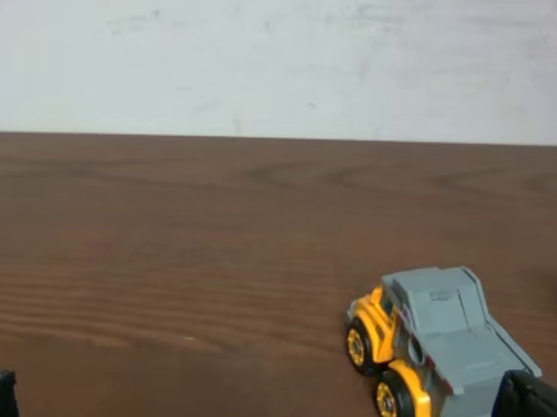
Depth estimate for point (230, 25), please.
around 0.557 m
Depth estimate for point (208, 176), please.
around 0.532 m
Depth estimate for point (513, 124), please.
around 0.600 m
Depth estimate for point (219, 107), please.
around 0.607 m
